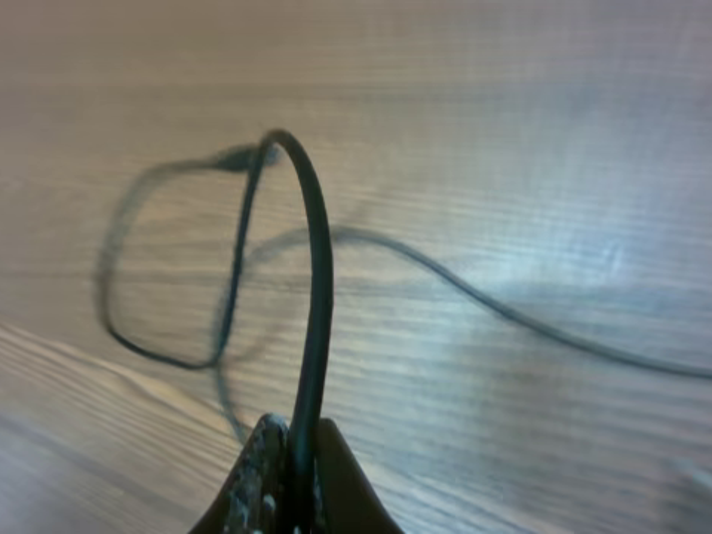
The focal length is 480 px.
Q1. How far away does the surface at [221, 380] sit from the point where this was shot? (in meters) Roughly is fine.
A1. around 0.31 m

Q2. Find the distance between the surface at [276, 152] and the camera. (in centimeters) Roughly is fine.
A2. around 32 cm

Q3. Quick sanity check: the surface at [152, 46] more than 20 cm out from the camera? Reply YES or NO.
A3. YES

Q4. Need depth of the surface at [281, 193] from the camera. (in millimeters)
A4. around 310 mm

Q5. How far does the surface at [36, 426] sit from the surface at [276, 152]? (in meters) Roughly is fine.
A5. around 0.29 m

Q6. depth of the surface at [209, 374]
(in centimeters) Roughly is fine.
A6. around 31 cm

